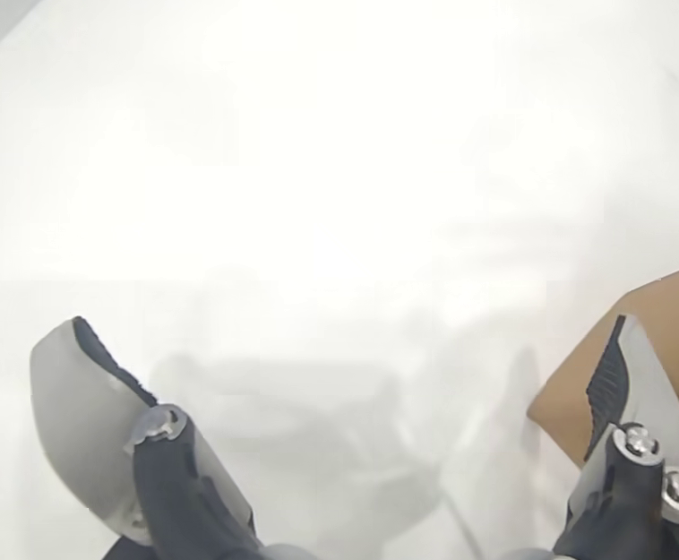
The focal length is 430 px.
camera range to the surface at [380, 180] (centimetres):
18.5
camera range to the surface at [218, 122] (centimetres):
18.7
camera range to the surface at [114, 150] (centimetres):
17.8
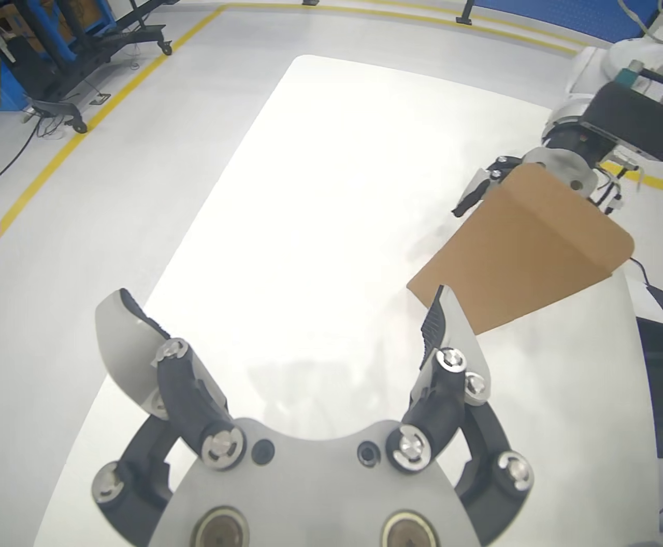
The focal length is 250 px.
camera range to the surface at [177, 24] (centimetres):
206.2
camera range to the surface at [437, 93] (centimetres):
46.9
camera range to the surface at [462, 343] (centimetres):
9.1
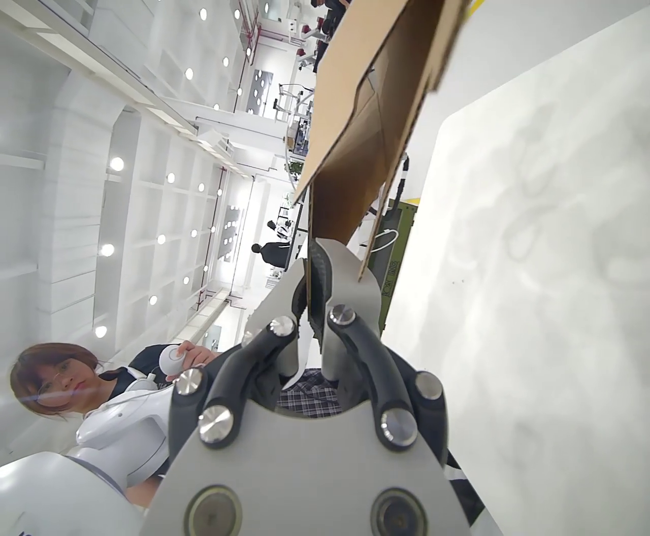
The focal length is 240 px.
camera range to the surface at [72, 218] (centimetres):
361.2
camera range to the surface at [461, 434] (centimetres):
34.6
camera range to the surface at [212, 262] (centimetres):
718.2
